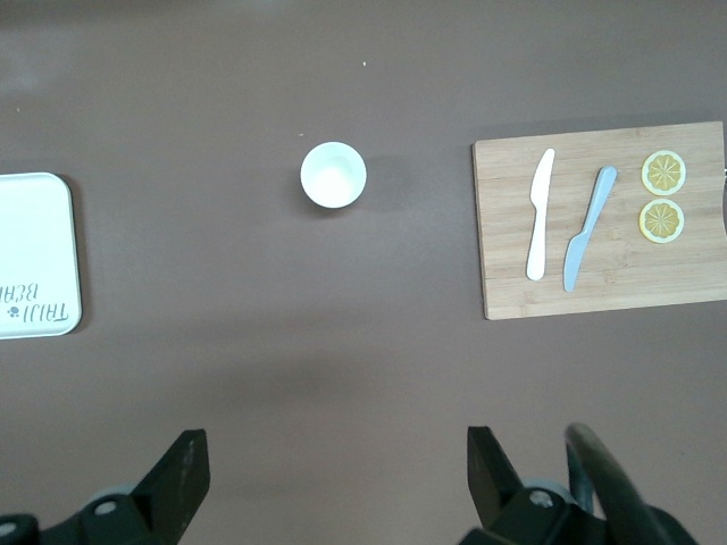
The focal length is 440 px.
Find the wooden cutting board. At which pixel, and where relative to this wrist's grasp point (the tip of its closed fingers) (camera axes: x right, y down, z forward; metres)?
[601,232], offset (0.324, -0.116, 0.418)

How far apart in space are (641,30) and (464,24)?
0.780ft

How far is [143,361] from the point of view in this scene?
604 millimetres

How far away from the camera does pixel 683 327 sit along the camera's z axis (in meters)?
0.60

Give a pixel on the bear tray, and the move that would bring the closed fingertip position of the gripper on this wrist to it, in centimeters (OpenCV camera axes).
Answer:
[40,256], offset (-43.5, -8.5, 43.2)

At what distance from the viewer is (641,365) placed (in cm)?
60.2

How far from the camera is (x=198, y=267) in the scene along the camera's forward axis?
59.9 centimetres

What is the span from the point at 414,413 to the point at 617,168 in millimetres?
428

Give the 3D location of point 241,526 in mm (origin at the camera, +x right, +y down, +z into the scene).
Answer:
(-176, 355, 613)

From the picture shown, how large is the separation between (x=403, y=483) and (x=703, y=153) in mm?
602

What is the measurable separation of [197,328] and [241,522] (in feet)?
0.92

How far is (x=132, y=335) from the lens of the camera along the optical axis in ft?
1.98

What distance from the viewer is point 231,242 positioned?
598 mm

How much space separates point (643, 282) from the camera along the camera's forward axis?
0.58 m

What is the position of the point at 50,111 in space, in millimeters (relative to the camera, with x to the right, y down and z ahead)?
(-428, -221, 591)

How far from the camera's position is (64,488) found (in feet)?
2.01
